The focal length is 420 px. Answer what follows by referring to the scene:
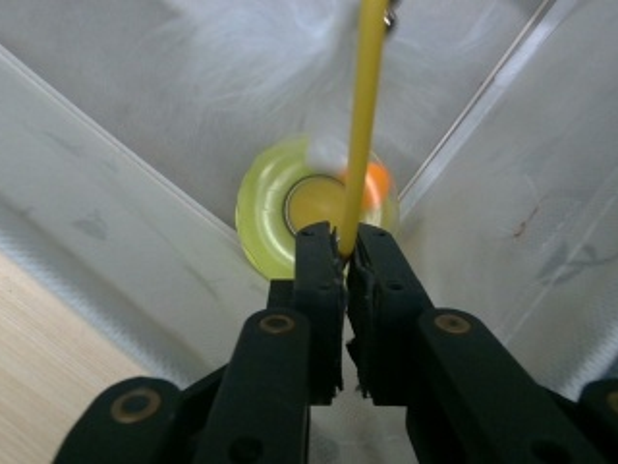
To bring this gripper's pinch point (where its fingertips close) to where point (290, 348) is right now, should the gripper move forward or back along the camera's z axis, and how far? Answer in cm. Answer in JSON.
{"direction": "back", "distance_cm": 4.6}

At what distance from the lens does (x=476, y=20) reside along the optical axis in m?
0.262

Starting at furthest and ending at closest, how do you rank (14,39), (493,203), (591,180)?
(14,39)
(493,203)
(591,180)

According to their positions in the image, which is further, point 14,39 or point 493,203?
point 14,39

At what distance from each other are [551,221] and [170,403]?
0.114 m

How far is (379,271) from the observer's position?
8.7 cm

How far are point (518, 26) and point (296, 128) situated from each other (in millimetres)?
153

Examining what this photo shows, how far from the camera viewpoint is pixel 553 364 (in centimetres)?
8.8

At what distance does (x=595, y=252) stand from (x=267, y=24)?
0.232 m

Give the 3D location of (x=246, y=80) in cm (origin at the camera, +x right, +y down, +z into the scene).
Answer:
(-4.0, -9.6, 26.5)

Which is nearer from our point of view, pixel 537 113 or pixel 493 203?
pixel 493 203

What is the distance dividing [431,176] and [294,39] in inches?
4.82

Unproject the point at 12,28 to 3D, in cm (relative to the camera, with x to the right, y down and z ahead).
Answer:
(-18.9, -13.0, 26.3)

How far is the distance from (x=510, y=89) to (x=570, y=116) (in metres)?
0.112

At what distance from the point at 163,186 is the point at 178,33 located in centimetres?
9.7

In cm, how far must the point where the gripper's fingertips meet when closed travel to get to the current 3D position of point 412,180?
17.3

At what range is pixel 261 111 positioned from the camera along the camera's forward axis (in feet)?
0.875

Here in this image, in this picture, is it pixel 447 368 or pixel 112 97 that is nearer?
pixel 447 368

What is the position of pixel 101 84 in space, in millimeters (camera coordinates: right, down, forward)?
(-133, -95, 265)

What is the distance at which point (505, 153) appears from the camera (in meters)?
0.194

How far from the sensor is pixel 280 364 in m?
0.063

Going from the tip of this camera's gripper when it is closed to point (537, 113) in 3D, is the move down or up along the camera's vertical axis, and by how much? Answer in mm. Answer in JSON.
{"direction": "up", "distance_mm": 60}

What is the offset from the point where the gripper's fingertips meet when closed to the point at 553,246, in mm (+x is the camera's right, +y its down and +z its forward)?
(59, -3, 1)

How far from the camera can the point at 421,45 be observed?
26.4 centimetres

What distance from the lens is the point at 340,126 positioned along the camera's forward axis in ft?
0.875

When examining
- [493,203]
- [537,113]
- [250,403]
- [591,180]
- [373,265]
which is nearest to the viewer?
[250,403]

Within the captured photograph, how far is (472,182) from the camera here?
212mm
